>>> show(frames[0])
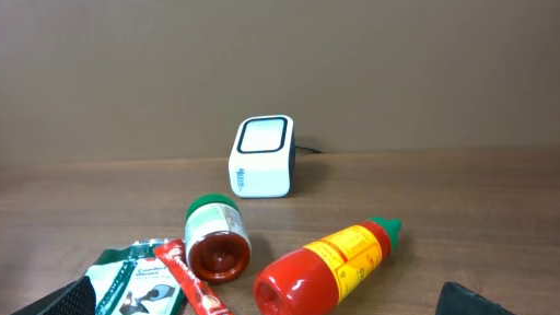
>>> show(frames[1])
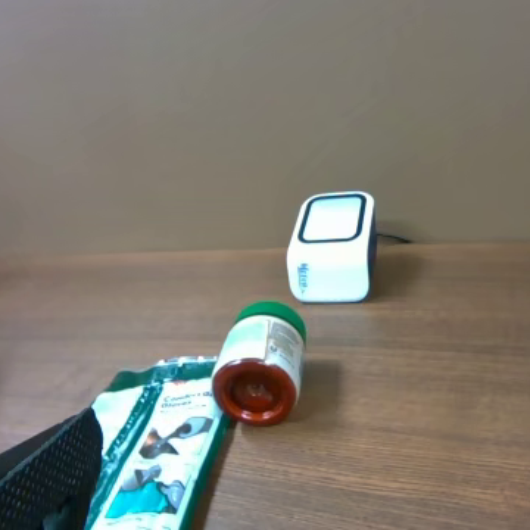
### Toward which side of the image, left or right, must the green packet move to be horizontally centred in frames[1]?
right

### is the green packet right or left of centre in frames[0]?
left

